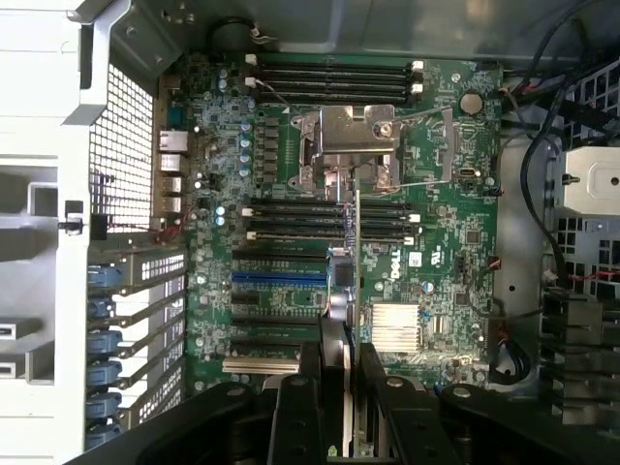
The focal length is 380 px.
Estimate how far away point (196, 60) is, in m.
0.349
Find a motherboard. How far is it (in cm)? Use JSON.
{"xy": [378, 232], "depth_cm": 34.5}
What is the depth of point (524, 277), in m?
0.362
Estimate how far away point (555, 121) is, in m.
0.356
